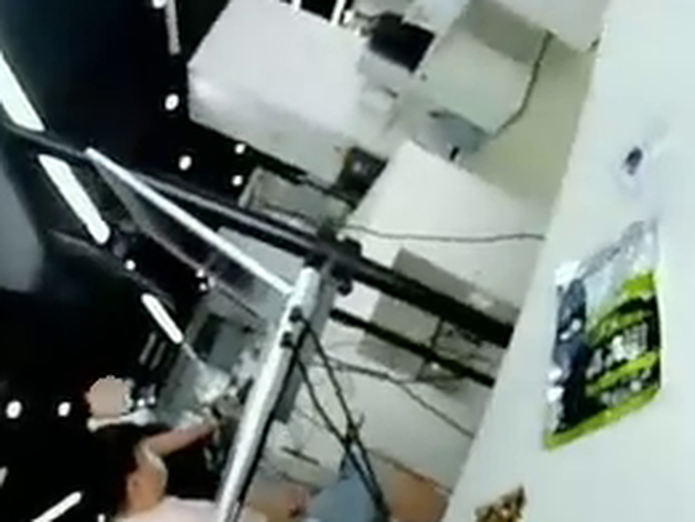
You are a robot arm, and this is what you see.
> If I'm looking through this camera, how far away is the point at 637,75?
Estimated at 18.1 inches.
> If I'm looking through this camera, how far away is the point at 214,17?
Estimated at 185.5 inches.
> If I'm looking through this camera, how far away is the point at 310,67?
Estimated at 185.7 inches.
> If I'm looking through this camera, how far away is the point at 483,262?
Estimated at 80.6 inches.
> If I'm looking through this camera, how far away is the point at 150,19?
Estimated at 150.1 inches.
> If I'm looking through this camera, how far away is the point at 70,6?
Estimated at 112.9 inches.
